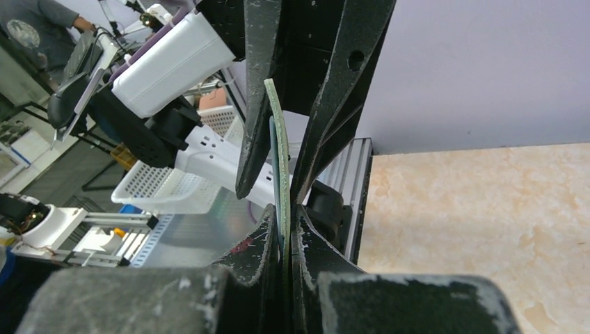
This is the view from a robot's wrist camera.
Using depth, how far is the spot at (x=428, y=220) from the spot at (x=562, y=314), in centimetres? 20.8 centimetres
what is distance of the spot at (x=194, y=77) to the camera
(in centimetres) Its depth is about 31.4 centimetres.
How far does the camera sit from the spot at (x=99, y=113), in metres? Roughly 0.381 metres from the viewpoint.
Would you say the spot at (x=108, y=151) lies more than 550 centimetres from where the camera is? Nope.
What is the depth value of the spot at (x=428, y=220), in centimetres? Roughly 53.2 centimetres from the viewpoint.
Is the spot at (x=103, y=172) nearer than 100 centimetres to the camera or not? Nope.
